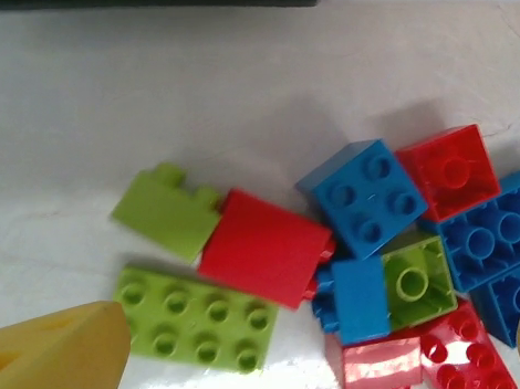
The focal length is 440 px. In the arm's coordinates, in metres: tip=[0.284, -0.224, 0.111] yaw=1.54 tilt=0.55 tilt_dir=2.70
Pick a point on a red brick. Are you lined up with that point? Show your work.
Red brick: pixel (264, 246)
Where the gripper would land: (278, 267)
Error right in the picture ≈ -0.004 m
Error up in the picture ≈ 0.008 m
Picture right, in the arm's axes = (cos(yaw), sin(yaw)) = (cos(1.54), sin(1.54)) = (0.031, 1.000)
Picture up, in the arm's axes = (-sin(yaw), cos(yaw)) = (-1.000, 0.031)
Move = error right × picture right + error up × picture up = -0.004 × (0.031, 1.000) + 0.008 × (-1.000, 0.031) = (-0.008, -0.004) m
Goal = tip + move = (0.284, -0.224) + (-0.008, -0.004) = (0.276, -0.228) m
Distance to move = √((-0.008)² + (-0.004)²) = 0.009 m
Lined up (within 0.02 m)? 0.009 < 0.02, so yes
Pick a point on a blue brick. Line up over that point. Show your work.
Blue brick: pixel (364, 193)
Where the gripper would land: (278, 267)
Error right in the picture ≈ 0.029 m
Error up in the picture ≈ 0.026 m
Picture right, in the arm's axes = (cos(yaw), sin(yaw)) = (cos(1.54), sin(1.54)) = (0.031, 1.000)
Picture up, in the arm's axes = (-sin(yaw), cos(yaw)) = (-1.000, 0.031)
Move = error right × picture right + error up × picture up = 0.029 × (0.031, 1.000) + 0.026 × (-1.000, 0.031) = (-0.025, 0.030) m
Goal = tip + move = (0.284, -0.224) + (-0.025, 0.030) = (0.259, -0.194) m
Distance to move = √((-0.025)² + 0.030²) = 0.039 m
Lined up before moving (within 0.02 m)? 0.039 ≥ 0.02, so no
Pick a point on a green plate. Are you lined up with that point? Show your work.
Green plate: pixel (198, 318)
Where the gripper would land: (278, 267)
Error right in the picture ≈ -0.027 m
Error up in the picture ≈ -0.023 m
Picture right, in the arm's axes = (cos(yaw), sin(yaw)) = (cos(1.54), sin(1.54)) = (0.031, 1.000)
Picture up, in the arm's axes = (-sin(yaw), cos(yaw)) = (-1.000, 0.031)
Move = error right × picture right + error up × picture up = -0.027 × (0.031, 1.000) + (-0.023) × (-1.000, 0.031) = (0.022, -0.028) m
Goal = tip + move = (0.284, -0.224) + (0.022, -0.028) = (0.306, -0.252) m
Distance to move = √(0.022² + (-0.028)²) = 0.036 m
Lined up (within 0.02 m)? 0.036 ≥ 0.02, so no
